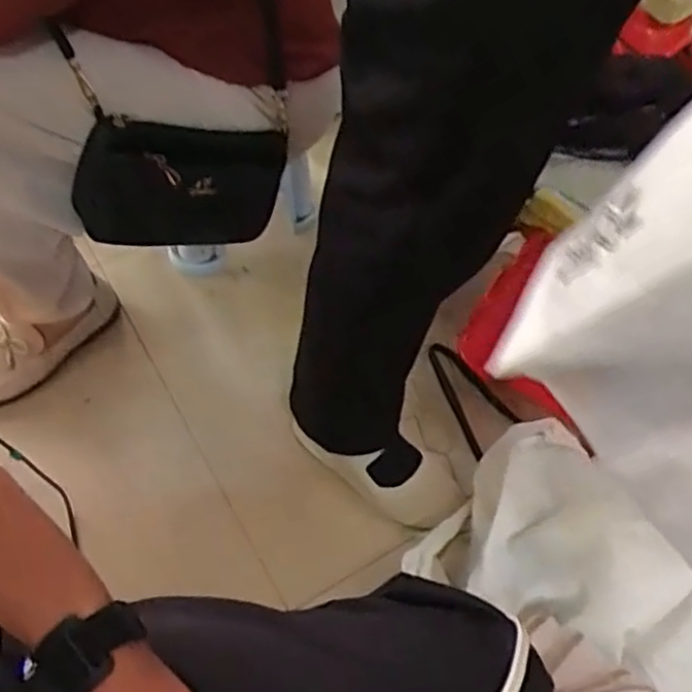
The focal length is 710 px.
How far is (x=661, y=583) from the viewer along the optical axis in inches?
27.70

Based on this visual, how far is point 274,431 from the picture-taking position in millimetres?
953

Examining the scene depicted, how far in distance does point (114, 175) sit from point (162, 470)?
0.41 metres

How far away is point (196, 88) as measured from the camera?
78.4 centimetres

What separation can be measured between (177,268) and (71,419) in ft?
0.89

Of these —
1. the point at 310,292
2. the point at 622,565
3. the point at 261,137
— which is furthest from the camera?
the point at 261,137

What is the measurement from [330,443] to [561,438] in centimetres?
27.2

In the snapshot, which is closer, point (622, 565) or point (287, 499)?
point (622, 565)

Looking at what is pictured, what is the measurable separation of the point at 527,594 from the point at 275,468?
14.31 inches

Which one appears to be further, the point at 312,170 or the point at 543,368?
the point at 312,170

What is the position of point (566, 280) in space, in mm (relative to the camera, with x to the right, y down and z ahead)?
(105, -31, 336)

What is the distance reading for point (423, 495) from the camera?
880 millimetres

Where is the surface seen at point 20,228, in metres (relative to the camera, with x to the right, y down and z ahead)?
(-0.350, -0.127, 0.762)

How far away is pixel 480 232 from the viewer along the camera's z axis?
0.55 meters

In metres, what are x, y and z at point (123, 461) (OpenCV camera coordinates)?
(-0.306, 0.159, 0.973)

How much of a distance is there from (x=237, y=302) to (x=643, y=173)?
87.5cm

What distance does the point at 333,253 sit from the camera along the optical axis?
596 millimetres

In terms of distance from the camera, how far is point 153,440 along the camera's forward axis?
39.01 inches

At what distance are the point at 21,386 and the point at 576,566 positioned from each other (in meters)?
0.70

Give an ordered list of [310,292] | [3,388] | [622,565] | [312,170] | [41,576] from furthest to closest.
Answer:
1. [312,170]
2. [3,388]
3. [622,565]
4. [310,292]
5. [41,576]

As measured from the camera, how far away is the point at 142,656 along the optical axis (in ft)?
1.23

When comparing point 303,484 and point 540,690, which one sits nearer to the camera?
point 540,690

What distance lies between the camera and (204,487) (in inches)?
38.00
